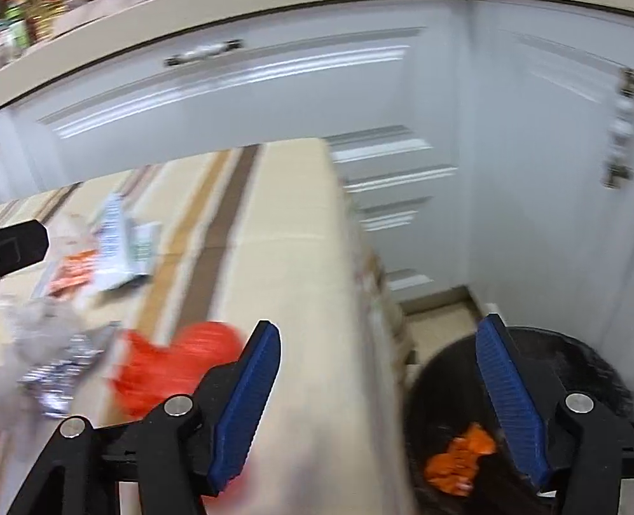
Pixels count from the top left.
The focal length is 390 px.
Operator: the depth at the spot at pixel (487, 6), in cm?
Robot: 45.3
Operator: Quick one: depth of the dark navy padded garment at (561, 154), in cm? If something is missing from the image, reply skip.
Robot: skip
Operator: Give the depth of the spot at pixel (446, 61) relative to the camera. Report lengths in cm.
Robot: 55.1
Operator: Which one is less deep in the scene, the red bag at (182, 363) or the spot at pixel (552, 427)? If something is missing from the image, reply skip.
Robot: spot at pixel (552, 427)
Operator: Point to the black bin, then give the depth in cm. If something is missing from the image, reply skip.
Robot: (582, 376), 39.1 cm
